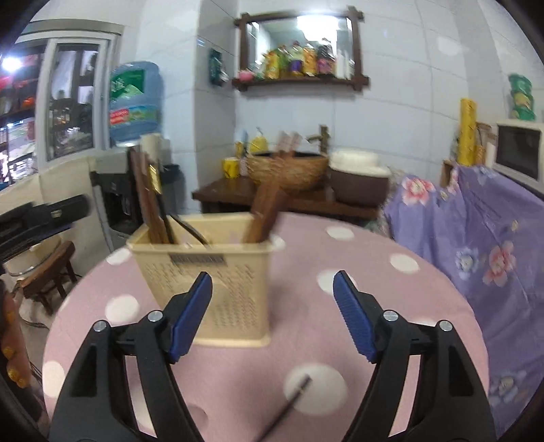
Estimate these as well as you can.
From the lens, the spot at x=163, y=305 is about 20.3 centimetres away.
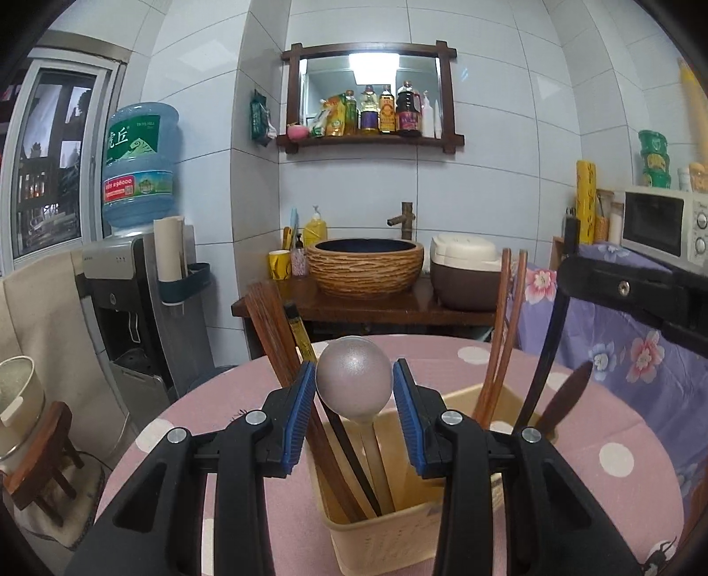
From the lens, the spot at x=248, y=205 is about 84.5 centimetres away.
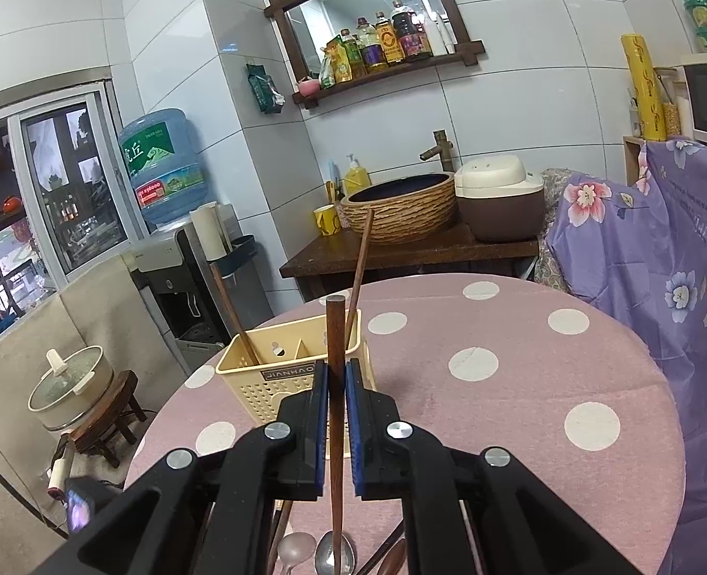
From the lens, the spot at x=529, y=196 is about 63.0 centimetres away.
